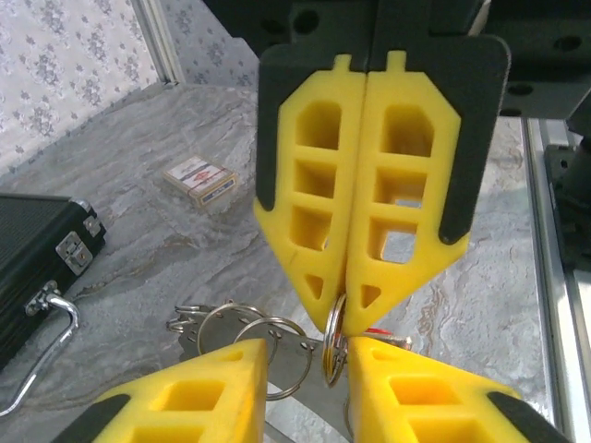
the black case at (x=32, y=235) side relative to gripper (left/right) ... left
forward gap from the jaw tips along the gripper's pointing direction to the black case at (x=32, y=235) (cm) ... 22.3
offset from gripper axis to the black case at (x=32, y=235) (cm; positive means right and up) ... -25.2, -8.3
